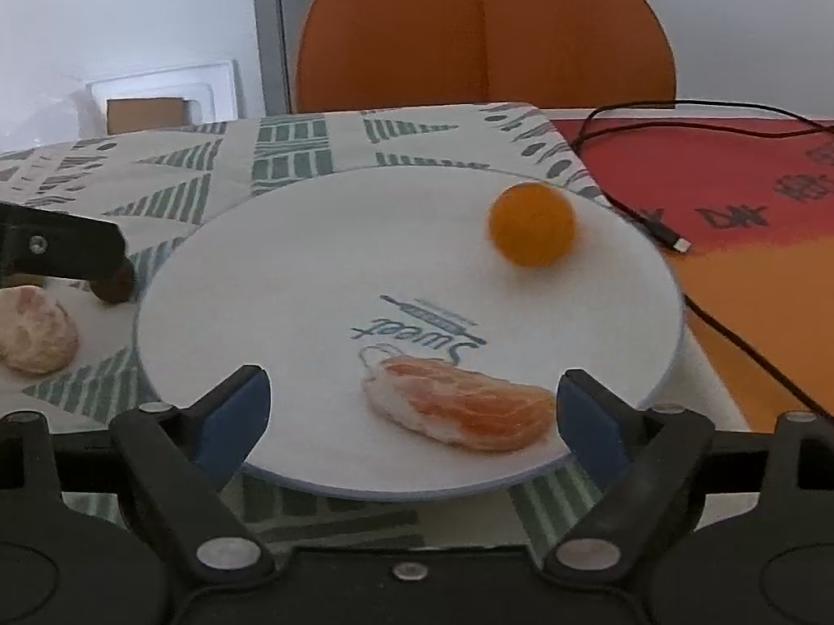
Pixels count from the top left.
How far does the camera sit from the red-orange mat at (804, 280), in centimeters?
approximately 28.6 cm
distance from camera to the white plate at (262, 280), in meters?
approximately 0.267 m
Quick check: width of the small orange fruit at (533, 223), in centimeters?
approximately 4.0 cm
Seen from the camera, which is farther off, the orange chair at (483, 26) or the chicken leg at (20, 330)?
the orange chair
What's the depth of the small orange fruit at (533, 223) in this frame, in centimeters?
approximately 25.7 cm
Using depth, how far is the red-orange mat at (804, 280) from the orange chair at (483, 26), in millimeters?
approximately 571 mm
